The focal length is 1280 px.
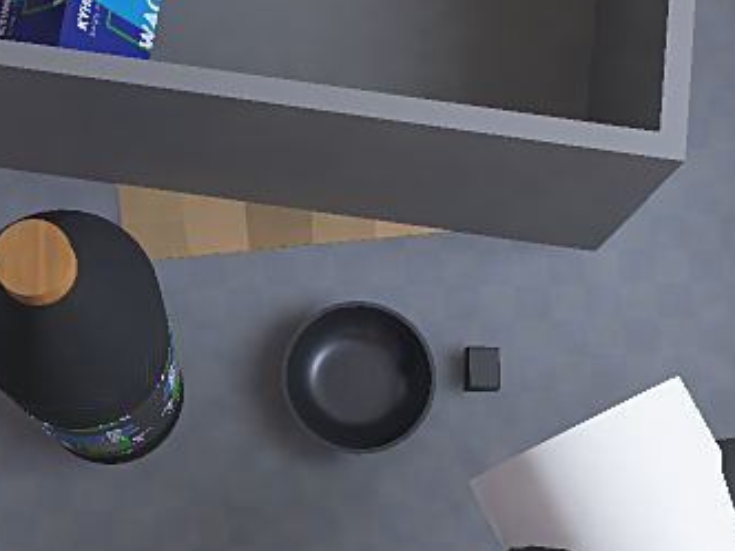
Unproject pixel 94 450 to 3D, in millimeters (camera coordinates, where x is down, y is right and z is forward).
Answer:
(97, -151, 697)

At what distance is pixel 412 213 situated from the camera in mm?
798

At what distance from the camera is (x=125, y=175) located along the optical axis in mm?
792

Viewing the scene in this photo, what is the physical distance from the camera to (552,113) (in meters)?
0.848

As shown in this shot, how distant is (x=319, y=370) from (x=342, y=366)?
0.014 metres

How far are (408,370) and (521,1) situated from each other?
0.874ft

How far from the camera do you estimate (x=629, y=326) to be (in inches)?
32.23

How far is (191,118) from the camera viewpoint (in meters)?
0.686

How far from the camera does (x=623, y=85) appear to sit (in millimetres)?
762

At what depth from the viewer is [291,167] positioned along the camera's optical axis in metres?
0.742

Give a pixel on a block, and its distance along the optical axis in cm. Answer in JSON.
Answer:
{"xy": [481, 368], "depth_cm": 78.7}

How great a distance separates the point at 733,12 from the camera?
882 mm

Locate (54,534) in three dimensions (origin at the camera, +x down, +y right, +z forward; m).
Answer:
(0.155, -0.187, 0.751)
